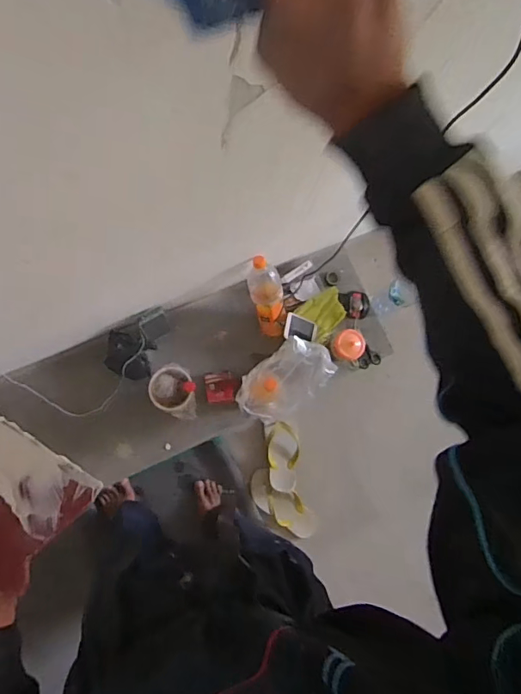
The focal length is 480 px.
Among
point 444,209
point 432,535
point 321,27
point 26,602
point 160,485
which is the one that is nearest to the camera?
point 321,27

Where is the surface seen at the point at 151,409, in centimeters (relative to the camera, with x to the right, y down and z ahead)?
(-28.2, 16.1, 124.2)

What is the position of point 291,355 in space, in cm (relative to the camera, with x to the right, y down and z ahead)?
(6.8, 1.8, 106.2)

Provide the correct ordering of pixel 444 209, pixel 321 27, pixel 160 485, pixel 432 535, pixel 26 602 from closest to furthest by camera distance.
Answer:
1. pixel 321 27
2. pixel 444 209
3. pixel 432 535
4. pixel 26 602
5. pixel 160 485

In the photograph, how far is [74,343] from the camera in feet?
3.986

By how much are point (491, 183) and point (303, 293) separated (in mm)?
1091

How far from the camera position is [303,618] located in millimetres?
522

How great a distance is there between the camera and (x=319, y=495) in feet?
4.425

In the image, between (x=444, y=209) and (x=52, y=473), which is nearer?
(x=444, y=209)

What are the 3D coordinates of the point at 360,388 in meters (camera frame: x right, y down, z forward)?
(0.274, 0.114, 1.313)

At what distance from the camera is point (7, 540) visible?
0.427 meters

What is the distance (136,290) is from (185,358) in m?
0.222

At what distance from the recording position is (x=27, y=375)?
3.830ft

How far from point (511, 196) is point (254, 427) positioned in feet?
3.927

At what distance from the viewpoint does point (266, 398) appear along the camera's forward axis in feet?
3.548

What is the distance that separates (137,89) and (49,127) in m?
0.199

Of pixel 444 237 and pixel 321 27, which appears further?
pixel 444 237

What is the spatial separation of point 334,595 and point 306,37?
1327mm

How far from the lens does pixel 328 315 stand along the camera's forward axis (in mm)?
1369

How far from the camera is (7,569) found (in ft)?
1.376

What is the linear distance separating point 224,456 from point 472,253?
1142mm

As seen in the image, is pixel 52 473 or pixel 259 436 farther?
pixel 259 436

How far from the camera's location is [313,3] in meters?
0.224
